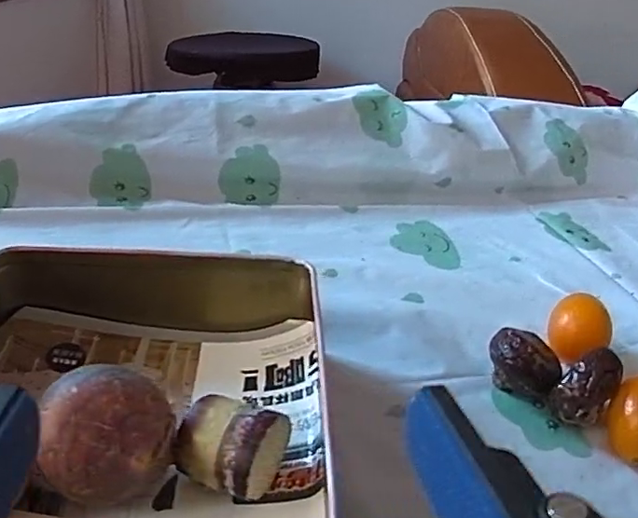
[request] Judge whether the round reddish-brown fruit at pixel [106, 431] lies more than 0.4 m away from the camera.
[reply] no
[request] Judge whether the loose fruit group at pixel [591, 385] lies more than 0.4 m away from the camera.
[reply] no
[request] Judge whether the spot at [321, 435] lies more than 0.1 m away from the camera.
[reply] yes
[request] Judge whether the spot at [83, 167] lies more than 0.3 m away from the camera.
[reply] yes
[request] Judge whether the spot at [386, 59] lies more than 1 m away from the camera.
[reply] yes
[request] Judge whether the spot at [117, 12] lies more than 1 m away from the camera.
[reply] yes
